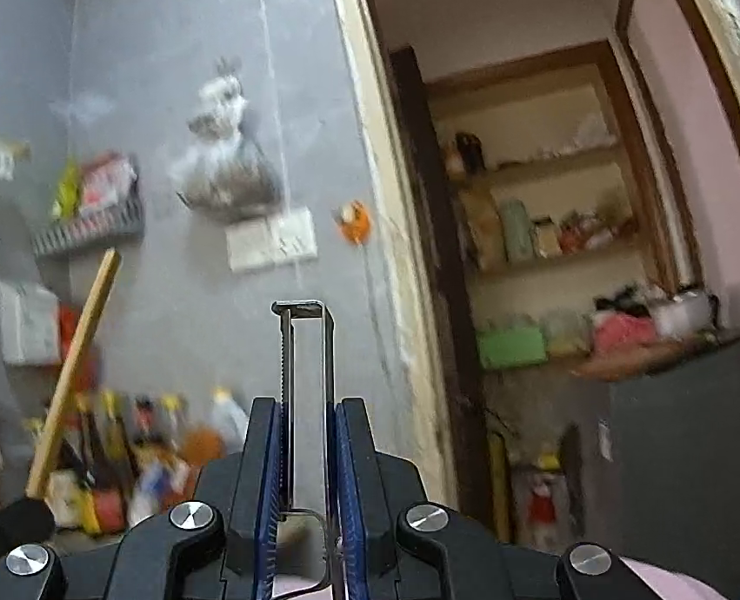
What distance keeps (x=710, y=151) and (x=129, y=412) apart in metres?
1.689

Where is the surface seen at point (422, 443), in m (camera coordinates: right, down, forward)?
(0.090, 0.238, 0.868)

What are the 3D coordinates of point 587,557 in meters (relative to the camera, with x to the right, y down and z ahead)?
(0.035, 0.040, 0.072)

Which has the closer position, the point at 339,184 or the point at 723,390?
the point at 339,184

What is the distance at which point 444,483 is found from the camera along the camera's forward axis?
0.862 metres

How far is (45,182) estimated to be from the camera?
1.064m

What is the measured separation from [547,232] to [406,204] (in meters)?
1.335

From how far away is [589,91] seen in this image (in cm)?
206.4

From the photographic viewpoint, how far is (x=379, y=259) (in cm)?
90.2

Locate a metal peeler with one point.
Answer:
(306, 355)

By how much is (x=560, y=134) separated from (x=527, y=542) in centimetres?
160.7

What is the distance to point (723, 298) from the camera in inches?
58.43

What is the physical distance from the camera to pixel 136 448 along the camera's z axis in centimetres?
94.5

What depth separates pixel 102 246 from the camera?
1.077 metres

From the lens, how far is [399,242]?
900 mm

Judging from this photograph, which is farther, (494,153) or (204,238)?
(494,153)

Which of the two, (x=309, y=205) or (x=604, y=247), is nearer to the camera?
(x=309, y=205)

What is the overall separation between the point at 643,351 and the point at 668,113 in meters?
0.918
